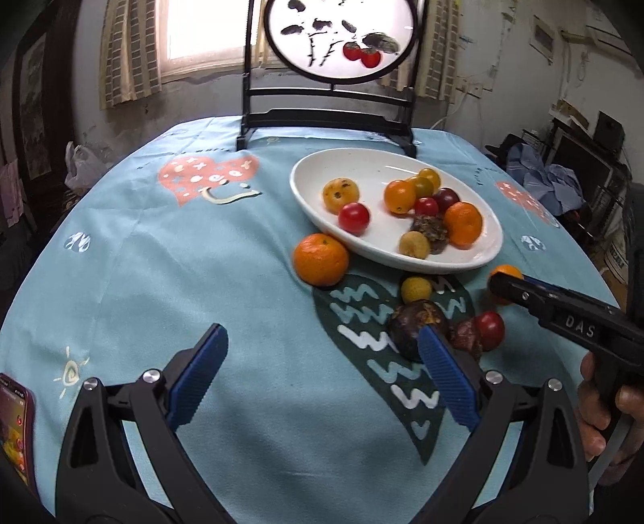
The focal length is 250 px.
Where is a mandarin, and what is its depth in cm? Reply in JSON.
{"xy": [320, 259], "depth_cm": 18.3}
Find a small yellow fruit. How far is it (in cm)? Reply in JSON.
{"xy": [415, 288], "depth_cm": 18.0}
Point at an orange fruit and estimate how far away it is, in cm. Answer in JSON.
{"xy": [506, 271], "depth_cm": 16.3}
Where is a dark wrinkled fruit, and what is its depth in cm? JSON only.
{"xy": [414, 322], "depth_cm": 15.3}
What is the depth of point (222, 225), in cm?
23.9
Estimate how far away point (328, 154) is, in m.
0.327
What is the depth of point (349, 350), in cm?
16.1
